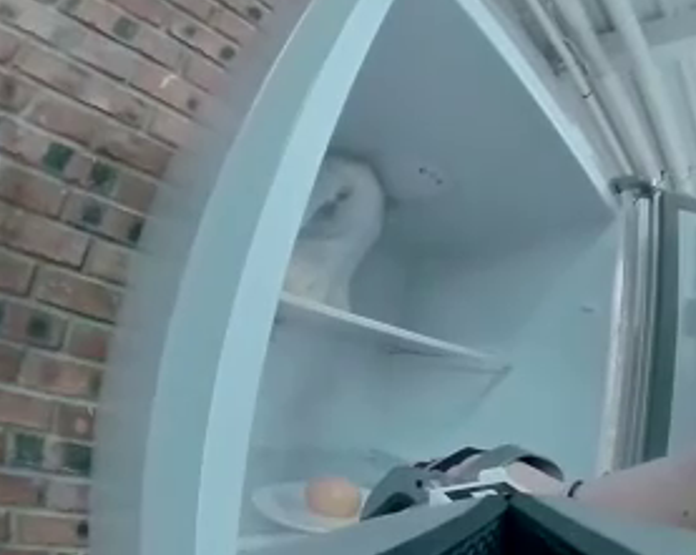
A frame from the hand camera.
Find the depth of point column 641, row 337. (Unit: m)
Point column 641, row 337 lies at roughly 0.361 m from the camera.
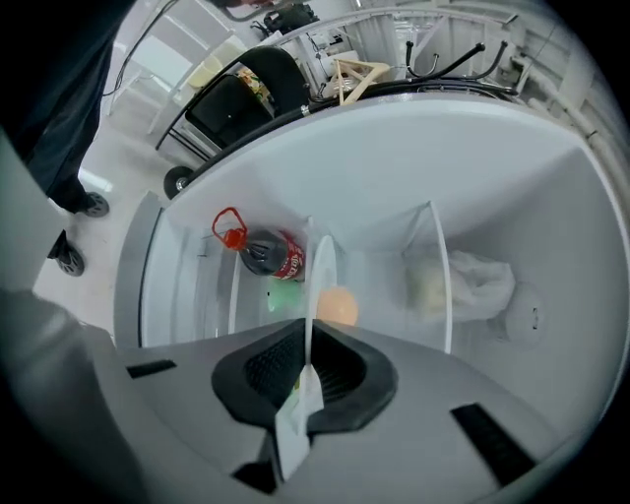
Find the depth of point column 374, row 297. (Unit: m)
Point column 374, row 297 lies at roughly 0.438 m from the camera.
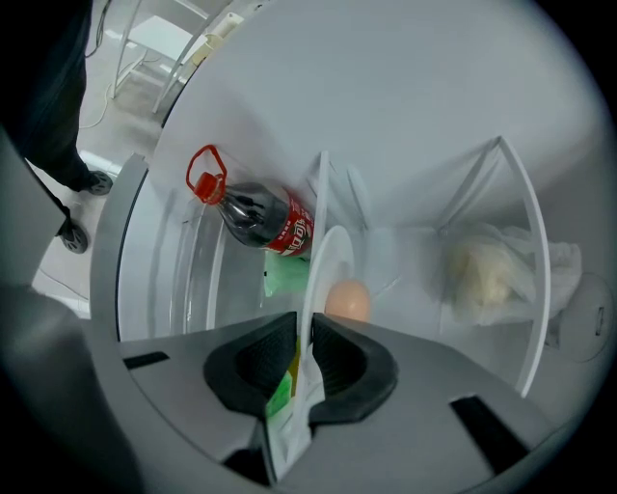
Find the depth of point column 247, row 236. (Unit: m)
Point column 247, row 236 lies at roughly 0.188 m from the camera.
